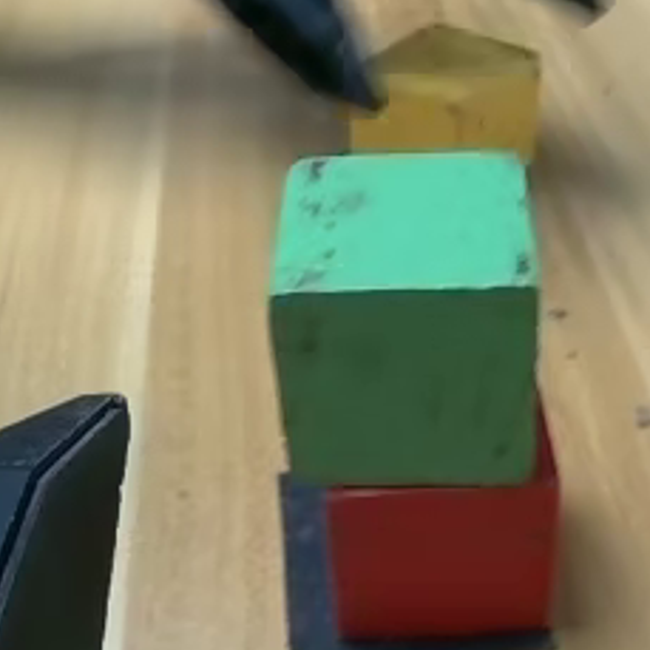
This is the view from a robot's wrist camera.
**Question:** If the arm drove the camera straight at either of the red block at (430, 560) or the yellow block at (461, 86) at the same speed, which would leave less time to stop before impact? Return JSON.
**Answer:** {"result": "the red block"}

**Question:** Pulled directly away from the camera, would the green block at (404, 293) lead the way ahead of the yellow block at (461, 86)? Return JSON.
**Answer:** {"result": "no"}

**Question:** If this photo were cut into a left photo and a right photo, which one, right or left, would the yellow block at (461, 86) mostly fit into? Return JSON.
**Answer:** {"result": "right"}

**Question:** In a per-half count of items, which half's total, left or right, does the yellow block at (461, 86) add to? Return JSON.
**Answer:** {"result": "right"}

